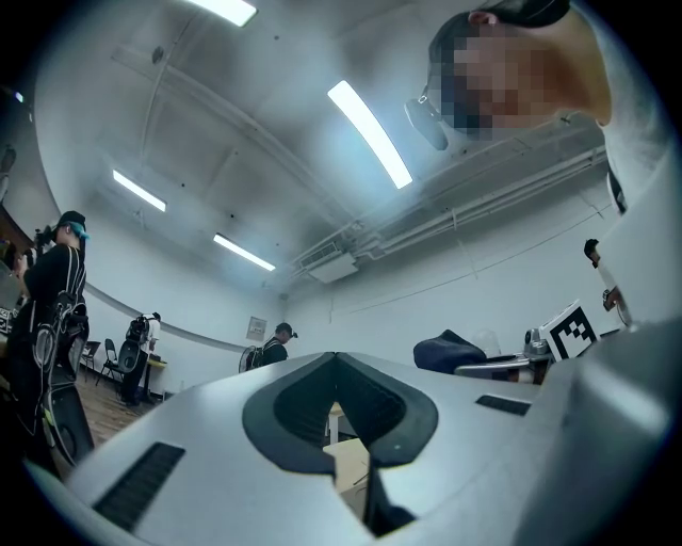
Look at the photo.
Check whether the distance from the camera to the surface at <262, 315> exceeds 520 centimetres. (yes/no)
No.
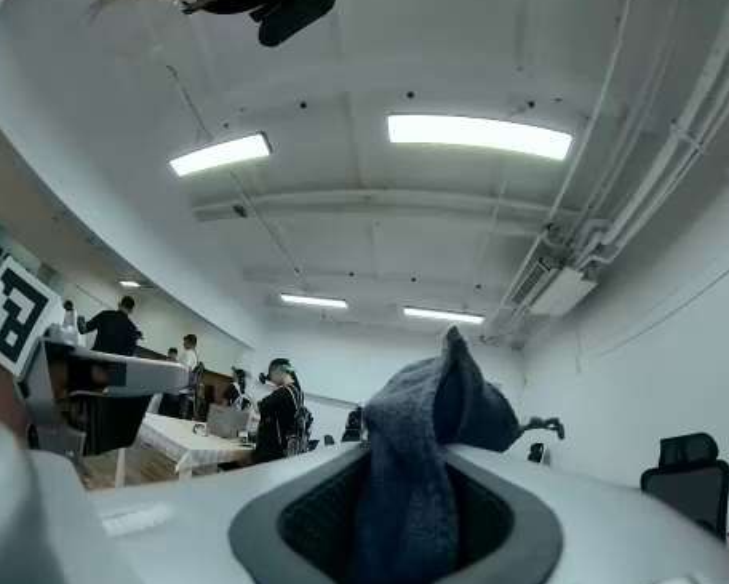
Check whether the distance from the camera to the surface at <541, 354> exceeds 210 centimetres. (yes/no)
Yes.
